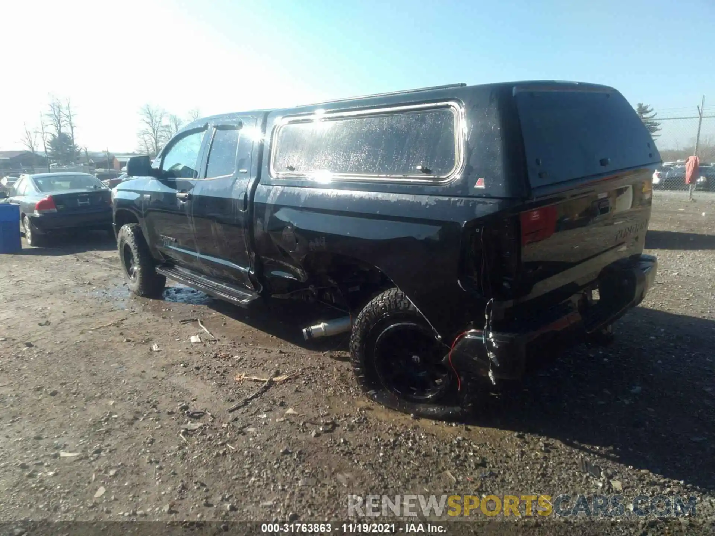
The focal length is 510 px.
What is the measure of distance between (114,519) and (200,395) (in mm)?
1283

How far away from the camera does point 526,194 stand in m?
2.60

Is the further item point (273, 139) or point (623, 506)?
point (273, 139)

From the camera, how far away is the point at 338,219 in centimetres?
338

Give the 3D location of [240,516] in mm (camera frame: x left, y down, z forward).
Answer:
(570, 1206, 2490)

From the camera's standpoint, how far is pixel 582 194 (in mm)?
2988

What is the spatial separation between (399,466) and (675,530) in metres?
1.33

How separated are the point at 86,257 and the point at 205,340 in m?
5.51

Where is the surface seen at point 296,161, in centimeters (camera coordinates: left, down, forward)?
(47, -82, 392)

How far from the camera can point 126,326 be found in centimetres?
530

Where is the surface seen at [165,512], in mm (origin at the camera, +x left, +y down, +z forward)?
(943, 1199, 2518)

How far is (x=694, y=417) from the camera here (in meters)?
3.26

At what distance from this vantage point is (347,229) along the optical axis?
3309 millimetres

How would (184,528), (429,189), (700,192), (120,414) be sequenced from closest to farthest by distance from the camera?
(184,528) < (429,189) < (120,414) < (700,192)

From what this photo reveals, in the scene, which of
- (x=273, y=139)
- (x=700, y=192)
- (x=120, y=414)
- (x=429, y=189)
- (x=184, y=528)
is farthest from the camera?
(x=700, y=192)

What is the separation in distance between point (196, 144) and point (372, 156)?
98.5 inches

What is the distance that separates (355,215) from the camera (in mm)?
3268

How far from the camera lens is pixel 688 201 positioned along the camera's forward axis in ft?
46.7

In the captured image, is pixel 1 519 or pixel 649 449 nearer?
pixel 1 519

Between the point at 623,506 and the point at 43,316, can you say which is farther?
the point at 43,316

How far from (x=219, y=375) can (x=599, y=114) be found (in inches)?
133

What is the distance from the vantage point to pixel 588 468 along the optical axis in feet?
9.20

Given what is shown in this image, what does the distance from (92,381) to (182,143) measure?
2613 millimetres
